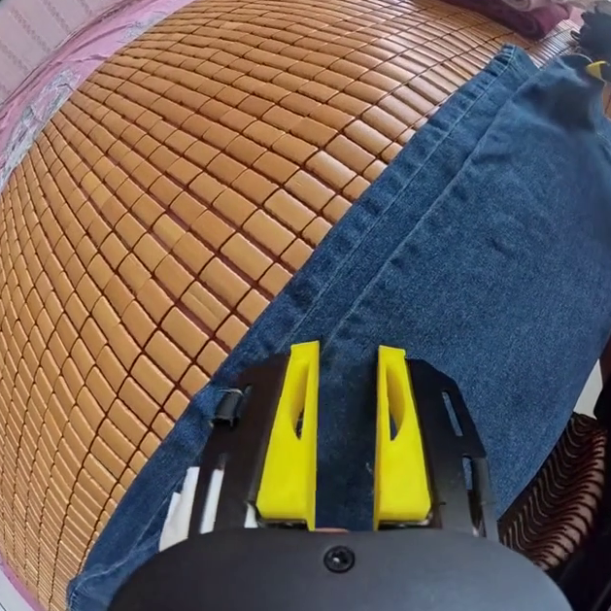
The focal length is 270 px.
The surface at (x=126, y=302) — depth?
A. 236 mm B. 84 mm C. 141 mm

A

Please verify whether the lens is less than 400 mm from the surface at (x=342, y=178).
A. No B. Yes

B

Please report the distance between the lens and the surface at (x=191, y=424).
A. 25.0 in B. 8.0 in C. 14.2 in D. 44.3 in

B

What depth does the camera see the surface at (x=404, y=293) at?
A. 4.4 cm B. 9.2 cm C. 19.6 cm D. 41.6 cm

C

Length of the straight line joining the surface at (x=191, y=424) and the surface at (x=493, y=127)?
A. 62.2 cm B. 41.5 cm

B

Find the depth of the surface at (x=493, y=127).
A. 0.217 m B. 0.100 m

A

